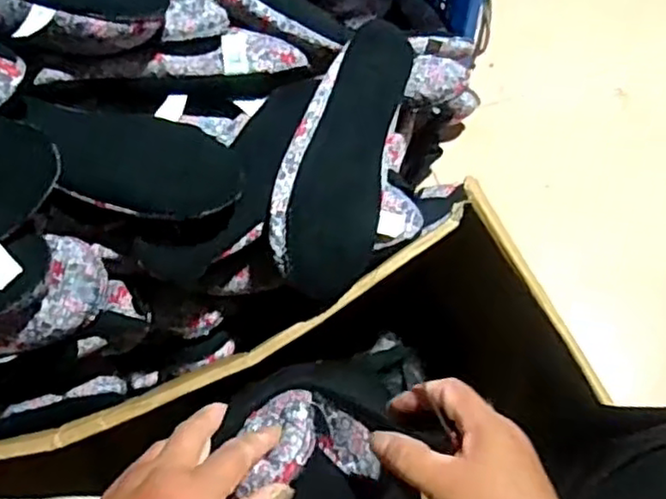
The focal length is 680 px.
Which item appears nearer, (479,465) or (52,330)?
(479,465)

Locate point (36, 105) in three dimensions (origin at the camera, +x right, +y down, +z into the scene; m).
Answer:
(-0.250, -0.122, 0.575)

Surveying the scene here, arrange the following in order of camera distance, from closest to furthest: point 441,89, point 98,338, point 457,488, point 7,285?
point 457,488, point 7,285, point 98,338, point 441,89

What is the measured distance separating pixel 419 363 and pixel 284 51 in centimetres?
38.8

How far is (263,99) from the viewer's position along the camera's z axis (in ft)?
2.121

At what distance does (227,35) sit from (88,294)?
0.262m

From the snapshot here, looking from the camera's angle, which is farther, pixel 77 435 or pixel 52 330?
pixel 77 435

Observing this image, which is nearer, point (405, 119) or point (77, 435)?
point (77, 435)

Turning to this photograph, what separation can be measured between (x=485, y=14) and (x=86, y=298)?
0.728 metres

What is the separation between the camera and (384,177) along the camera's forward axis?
0.650 meters

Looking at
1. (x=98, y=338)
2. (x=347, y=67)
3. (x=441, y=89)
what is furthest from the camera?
(x=441, y=89)

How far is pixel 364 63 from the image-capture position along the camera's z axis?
61.2cm

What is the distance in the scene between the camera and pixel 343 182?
0.610 m

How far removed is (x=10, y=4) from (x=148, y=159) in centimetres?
17.2

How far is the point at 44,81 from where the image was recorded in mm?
582

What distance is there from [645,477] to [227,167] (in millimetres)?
375

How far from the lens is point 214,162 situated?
1.844ft

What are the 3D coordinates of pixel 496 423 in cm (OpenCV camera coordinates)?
(9.5, 10.1, 39.9)

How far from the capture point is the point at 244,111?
63.6 centimetres

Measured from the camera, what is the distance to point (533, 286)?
60.3 cm

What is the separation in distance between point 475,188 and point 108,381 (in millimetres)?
379

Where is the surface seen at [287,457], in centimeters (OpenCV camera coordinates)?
(-2.6, 12.2, 40.3)

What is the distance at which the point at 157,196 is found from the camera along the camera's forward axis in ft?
1.811
